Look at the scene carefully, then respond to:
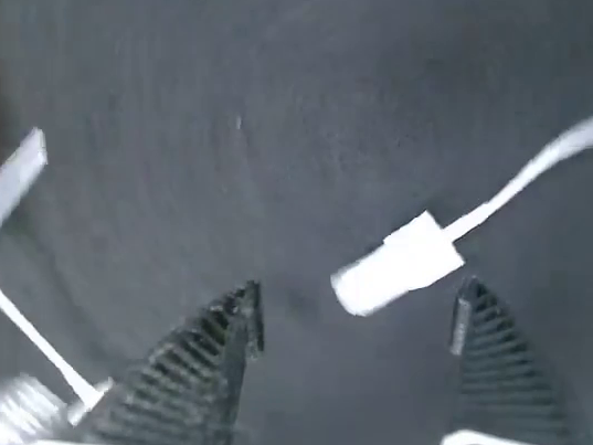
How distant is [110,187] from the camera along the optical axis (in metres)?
0.186

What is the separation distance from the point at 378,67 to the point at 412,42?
0.013 metres

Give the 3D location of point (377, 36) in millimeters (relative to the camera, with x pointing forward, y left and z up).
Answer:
(166, -26, 61)

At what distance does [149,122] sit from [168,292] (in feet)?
0.220

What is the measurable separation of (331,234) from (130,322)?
90 millimetres

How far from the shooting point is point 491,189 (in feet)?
0.596

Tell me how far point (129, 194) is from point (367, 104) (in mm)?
92

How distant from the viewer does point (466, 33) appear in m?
0.165

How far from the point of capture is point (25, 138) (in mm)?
180

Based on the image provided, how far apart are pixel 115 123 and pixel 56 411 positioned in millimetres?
132

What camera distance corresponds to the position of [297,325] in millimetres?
204

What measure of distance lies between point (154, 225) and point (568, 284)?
0.160 m

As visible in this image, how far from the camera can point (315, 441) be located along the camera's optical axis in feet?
0.734

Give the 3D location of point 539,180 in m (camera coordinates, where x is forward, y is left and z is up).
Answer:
(0.179, -0.086, 0.015)

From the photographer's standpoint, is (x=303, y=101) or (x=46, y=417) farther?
(x=46, y=417)

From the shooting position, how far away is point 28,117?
178mm

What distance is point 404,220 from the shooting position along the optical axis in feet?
0.617

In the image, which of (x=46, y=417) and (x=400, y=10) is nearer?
(x=400, y=10)

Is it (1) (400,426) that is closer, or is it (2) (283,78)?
(2) (283,78)

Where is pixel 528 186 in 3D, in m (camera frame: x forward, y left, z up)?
(0.180, -0.083, 0.013)

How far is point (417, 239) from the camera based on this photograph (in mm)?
190
